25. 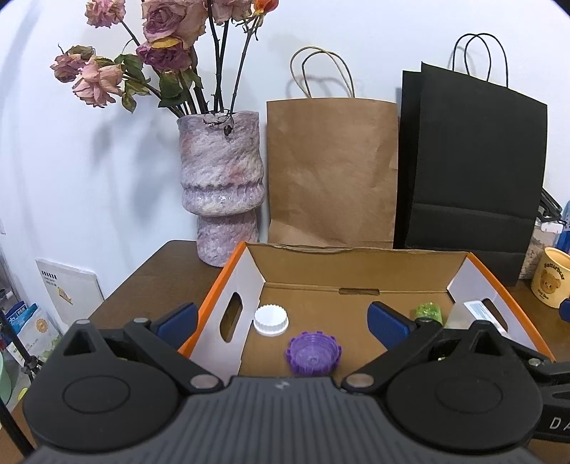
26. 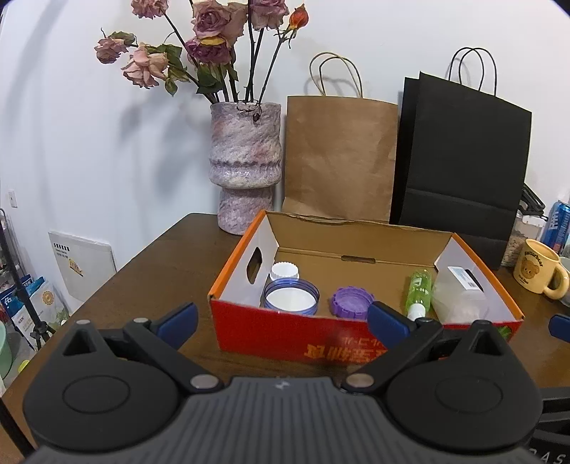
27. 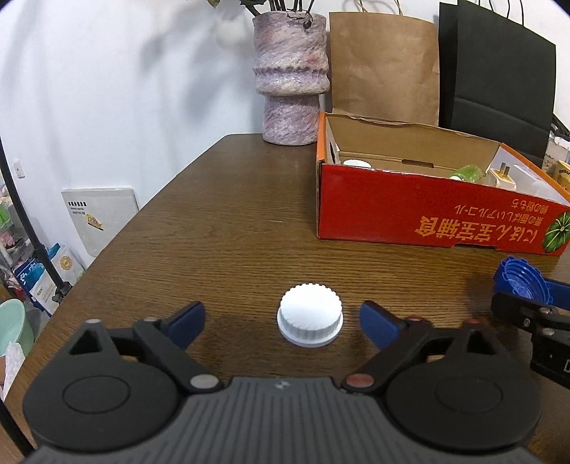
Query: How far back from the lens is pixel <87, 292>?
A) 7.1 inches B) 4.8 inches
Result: A)
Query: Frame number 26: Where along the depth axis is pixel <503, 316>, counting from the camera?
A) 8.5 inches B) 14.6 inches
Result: A)
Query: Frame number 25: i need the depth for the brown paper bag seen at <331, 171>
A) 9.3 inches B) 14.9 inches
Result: B)
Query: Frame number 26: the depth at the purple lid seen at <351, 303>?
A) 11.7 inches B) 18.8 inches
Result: A)
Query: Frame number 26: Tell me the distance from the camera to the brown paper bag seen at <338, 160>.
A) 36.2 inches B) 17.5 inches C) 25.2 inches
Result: B)
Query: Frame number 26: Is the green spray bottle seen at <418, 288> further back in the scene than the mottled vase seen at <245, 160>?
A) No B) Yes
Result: A)
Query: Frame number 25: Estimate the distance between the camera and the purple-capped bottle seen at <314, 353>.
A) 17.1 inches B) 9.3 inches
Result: B)
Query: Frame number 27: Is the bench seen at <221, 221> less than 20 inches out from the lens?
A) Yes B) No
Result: A)
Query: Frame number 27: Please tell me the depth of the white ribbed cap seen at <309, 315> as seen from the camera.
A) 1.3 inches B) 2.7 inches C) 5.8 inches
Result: C)
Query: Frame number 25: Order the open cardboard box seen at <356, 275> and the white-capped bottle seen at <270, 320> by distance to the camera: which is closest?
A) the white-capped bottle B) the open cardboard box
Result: A)
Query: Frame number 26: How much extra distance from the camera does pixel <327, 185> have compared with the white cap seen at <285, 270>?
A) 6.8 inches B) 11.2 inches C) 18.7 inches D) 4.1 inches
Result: D)
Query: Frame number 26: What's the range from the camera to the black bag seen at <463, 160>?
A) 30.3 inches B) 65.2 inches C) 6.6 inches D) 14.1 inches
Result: D)
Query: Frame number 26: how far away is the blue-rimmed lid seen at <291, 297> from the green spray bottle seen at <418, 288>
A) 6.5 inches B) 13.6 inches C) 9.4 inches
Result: A)
